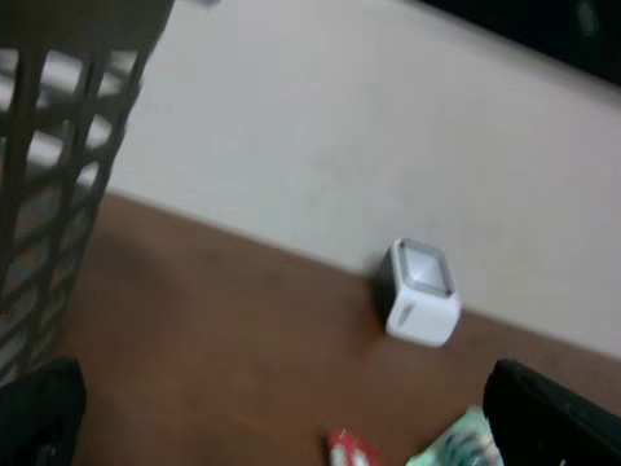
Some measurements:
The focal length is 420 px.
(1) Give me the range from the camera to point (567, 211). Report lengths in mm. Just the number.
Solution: 642
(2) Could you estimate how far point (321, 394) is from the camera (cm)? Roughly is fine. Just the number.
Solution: 39
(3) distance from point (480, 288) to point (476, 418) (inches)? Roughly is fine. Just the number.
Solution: 12
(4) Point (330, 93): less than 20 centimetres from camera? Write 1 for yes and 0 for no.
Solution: 0
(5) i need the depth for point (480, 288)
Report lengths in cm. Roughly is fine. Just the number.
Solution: 68
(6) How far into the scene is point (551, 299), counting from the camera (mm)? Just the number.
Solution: 699
